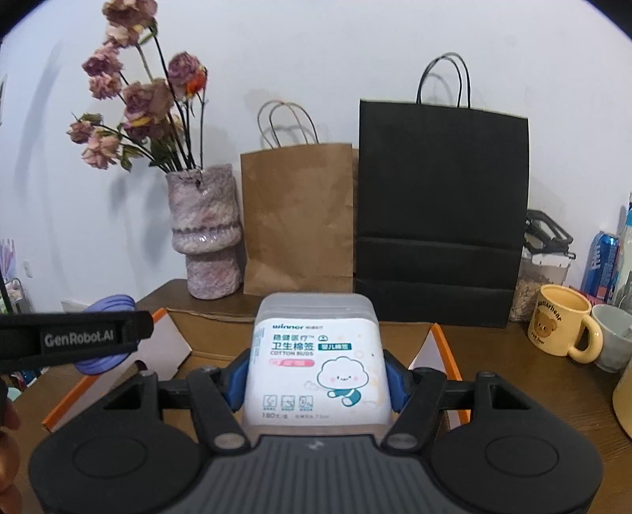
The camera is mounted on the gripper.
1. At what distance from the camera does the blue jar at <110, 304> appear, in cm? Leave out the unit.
18.3
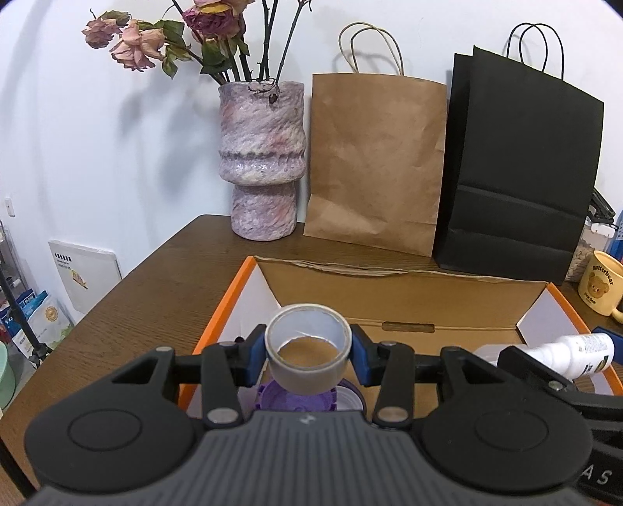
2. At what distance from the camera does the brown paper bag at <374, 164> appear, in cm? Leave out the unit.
41.2
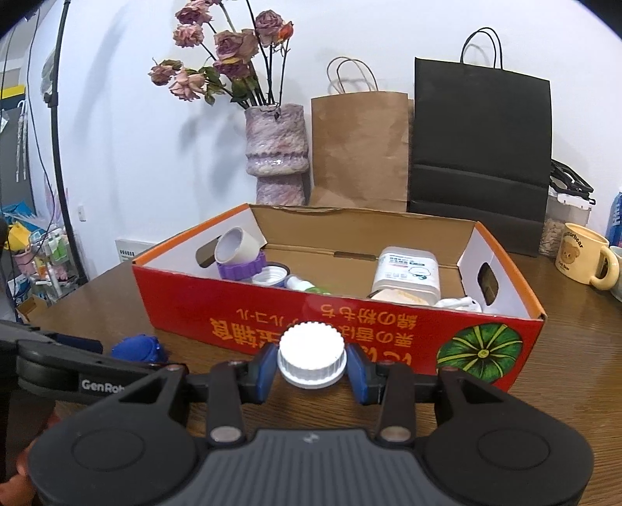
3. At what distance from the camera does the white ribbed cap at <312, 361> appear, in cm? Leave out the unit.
14.0
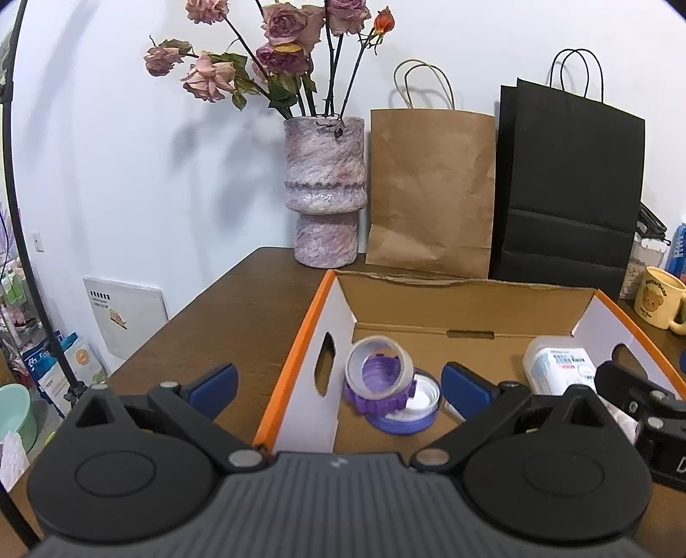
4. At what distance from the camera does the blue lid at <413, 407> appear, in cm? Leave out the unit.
23.4
